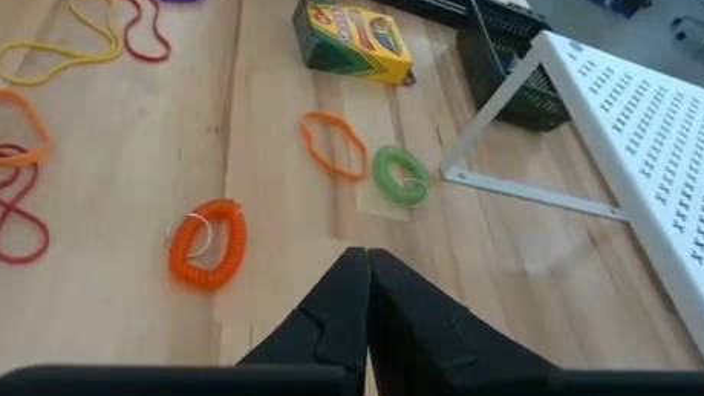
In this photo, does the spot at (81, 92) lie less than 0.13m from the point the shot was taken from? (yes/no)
no
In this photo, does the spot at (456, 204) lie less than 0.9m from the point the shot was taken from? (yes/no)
yes
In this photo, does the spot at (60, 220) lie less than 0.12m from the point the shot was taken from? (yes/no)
no
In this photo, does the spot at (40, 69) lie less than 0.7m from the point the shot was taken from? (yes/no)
yes
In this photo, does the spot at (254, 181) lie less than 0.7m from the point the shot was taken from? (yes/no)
yes
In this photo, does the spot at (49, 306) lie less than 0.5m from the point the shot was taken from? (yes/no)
yes
